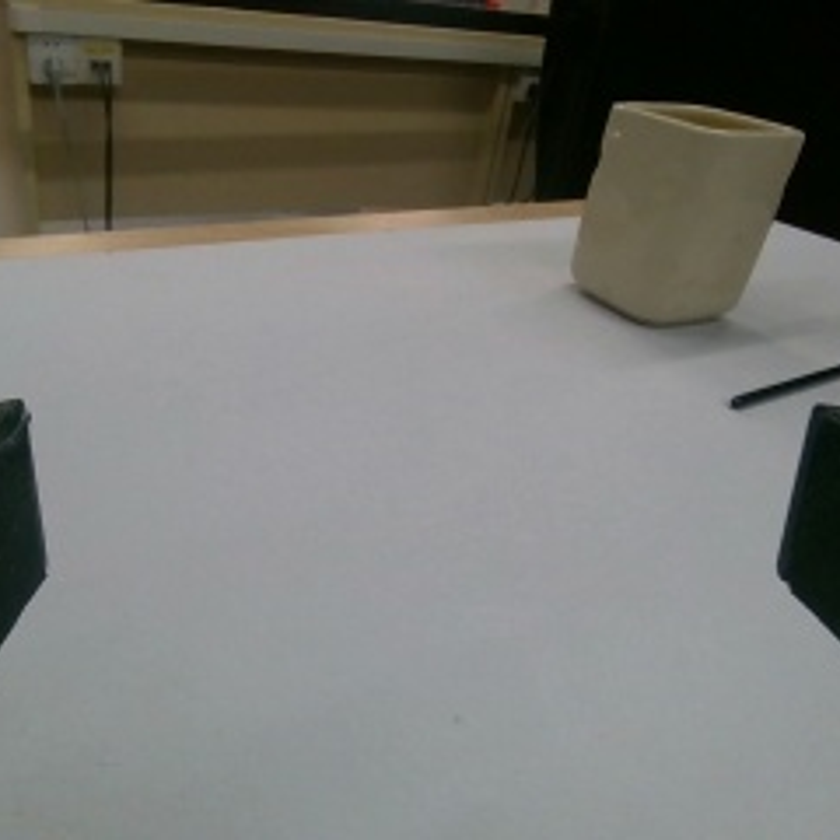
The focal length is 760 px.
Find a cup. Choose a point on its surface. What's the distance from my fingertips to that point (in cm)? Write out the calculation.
Where the fingertips would meet: at (400, 433), depth ≈ 11.2 cm
Cup: at (694, 162), depth ≈ 38.3 cm
Forward = object depth - fingertip depth = 38.3 - 11.2 = 27.1 cm
Right of the fingertips ≈ 17.4 cm
Down from the fingertips ≈ -13.3 cm
Distance = sqrt(forward^2 + right^2 + down^2) = sqrt(27.1^2 + 17.4^2 + (-13.3)^2) = 34.8 cm
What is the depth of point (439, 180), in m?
1.952
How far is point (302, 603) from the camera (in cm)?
22.2
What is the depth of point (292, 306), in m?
0.403
